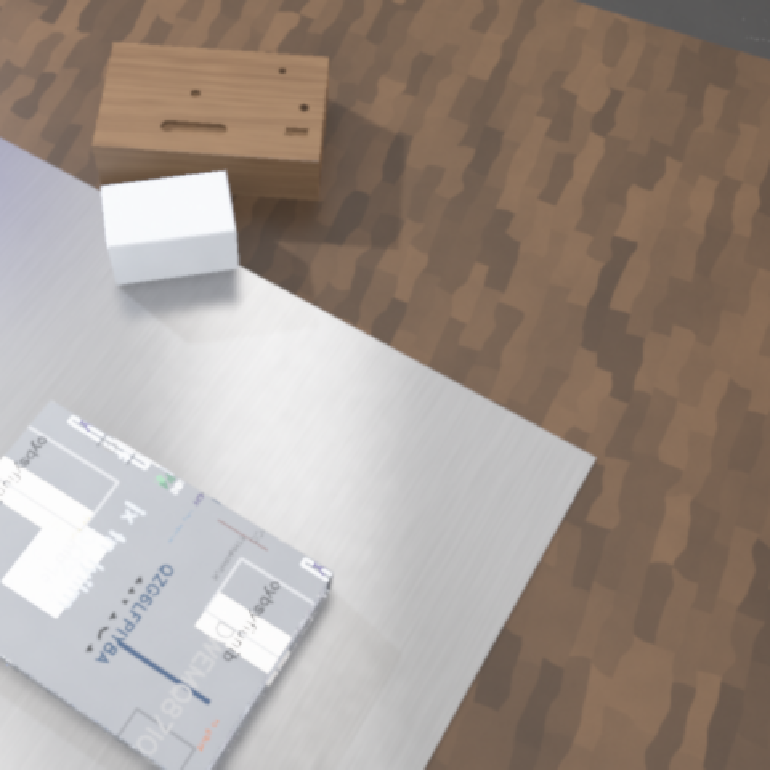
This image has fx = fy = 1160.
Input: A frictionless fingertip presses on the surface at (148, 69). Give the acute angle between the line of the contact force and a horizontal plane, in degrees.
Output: 90
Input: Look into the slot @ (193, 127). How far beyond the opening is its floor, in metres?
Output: 0.004
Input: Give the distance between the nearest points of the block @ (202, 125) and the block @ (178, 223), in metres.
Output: 0.013
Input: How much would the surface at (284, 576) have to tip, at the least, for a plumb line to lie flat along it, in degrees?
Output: 90
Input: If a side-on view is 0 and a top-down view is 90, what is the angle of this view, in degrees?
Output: 62
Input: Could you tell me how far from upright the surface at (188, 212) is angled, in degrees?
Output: 90
